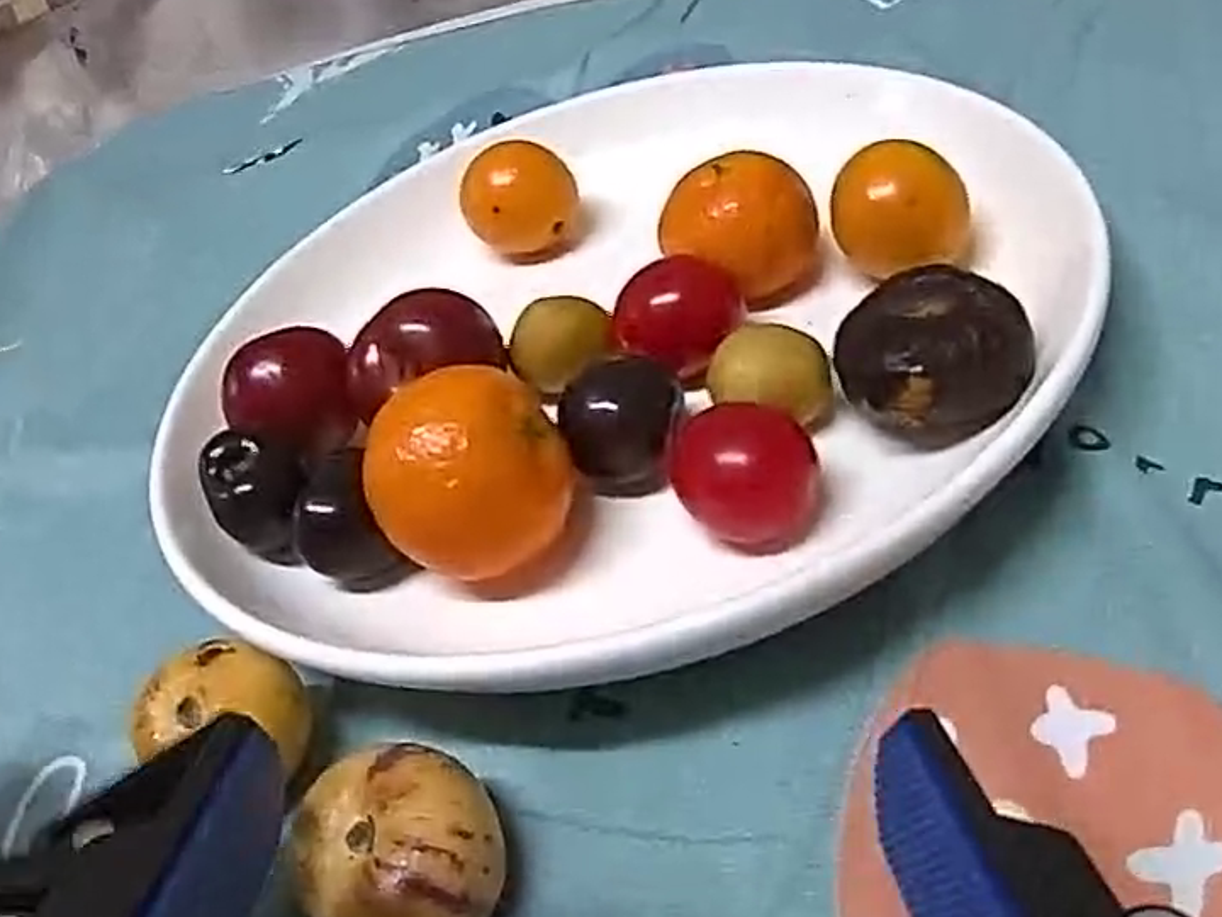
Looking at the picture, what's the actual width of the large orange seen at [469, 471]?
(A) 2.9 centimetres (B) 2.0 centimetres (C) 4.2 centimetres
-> C
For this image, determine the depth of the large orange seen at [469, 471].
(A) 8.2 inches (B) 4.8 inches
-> A
